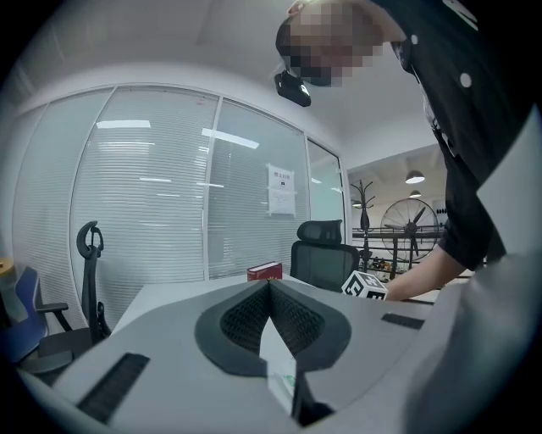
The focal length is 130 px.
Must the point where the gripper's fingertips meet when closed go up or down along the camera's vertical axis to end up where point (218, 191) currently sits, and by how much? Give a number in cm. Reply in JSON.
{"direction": "up", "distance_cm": 22.7}

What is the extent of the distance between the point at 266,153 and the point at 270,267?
1032 millimetres

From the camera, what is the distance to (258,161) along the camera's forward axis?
43.25 inches

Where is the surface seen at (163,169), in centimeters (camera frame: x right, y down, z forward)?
(-72.0, -32.0, 70.8)

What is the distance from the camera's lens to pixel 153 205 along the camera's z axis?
26.44 inches

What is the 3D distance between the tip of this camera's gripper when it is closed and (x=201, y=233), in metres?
0.862

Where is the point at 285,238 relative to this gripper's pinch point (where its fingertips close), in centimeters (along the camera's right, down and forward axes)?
(16.0, 16.9, 108.7)

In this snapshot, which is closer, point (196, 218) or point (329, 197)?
point (196, 218)

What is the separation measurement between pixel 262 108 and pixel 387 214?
77.77 inches

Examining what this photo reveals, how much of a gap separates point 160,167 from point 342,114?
321.3 cm

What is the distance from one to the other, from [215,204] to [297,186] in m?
0.860

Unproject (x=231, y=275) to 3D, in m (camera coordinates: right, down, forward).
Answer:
(-0.281, 0.460, 0.909)

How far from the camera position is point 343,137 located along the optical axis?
206.5cm

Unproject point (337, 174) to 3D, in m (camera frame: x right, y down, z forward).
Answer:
(1.167, -0.695, 1.943)

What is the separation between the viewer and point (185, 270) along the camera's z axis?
74.4 centimetres

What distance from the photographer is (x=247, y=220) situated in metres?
1.011

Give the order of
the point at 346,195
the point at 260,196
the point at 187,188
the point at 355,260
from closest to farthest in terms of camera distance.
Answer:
the point at 355,260 < the point at 187,188 < the point at 260,196 < the point at 346,195

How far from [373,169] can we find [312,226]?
219.6 cm

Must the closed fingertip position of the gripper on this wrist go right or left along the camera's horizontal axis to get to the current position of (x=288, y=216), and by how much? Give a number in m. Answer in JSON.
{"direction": "right", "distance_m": 0.188}

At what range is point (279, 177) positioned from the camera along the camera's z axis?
1.203 meters

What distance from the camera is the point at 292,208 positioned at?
1260 mm

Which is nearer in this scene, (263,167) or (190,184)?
(190,184)

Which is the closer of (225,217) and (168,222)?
(168,222)

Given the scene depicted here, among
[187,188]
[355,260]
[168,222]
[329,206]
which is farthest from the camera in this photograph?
[329,206]

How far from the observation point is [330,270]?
0.663 m

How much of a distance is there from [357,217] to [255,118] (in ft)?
7.388

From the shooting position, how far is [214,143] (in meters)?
0.899
